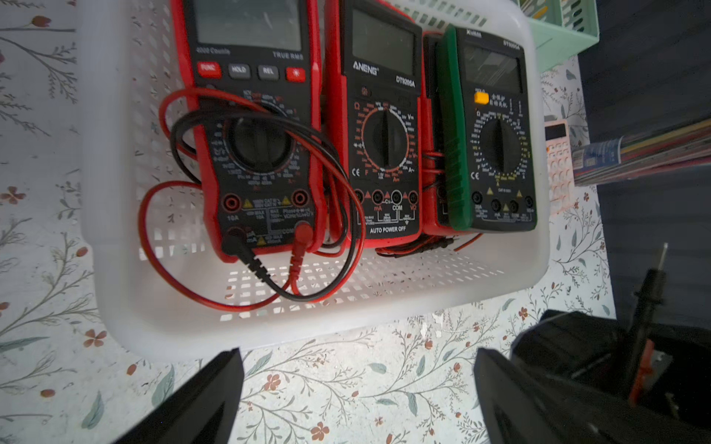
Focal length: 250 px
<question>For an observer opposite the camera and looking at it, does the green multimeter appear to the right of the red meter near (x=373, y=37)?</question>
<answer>no</answer>
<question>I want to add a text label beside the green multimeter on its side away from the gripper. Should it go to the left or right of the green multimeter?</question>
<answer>right</answer>
